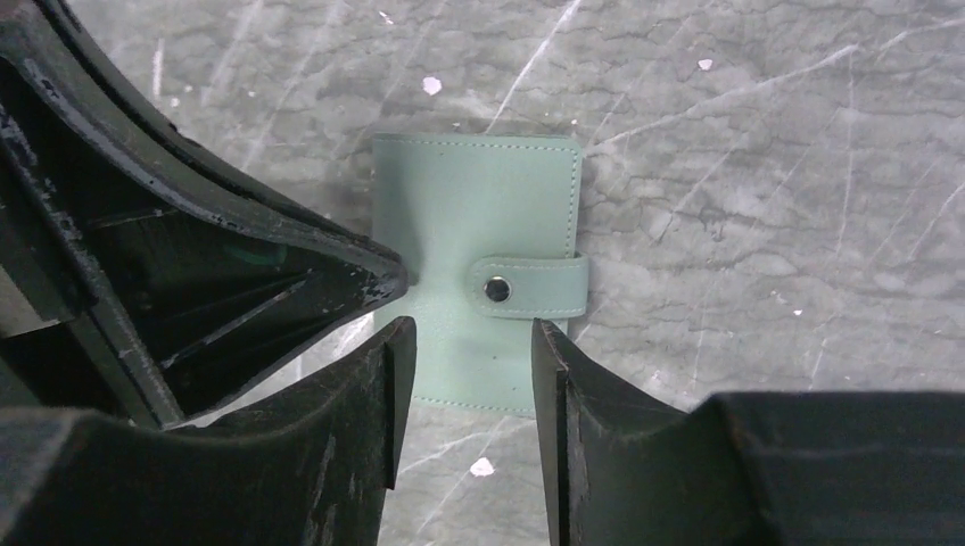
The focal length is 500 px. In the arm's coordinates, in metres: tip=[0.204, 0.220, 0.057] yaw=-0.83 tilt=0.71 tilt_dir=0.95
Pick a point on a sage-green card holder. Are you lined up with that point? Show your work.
Sage-green card holder: pixel (473, 193)
Where the gripper would land if it went straight down: (494, 302)
Error right in the image ≈ -0.009 m
Error up in the image ≈ 0.041 m
Image right, in the arm's axes = (cos(yaw), sin(yaw)) = (cos(-0.83), sin(-0.83)) = (0.675, -0.738)
Image up, in the arm's axes = (-sin(yaw), cos(yaw)) = (0.738, 0.675)
Move = error right · image right + error up · image up = -0.009 · (0.675, -0.738) + 0.041 · (0.738, 0.675) = (0.024, 0.034) m
Target = tip + move = (0.204, 0.220) + (0.024, 0.034) = (0.228, 0.254) m
Length of the move = √(0.024² + 0.034²) = 0.042 m
Lined up (within 0.02 m)? 0.042 ≥ 0.02, so no
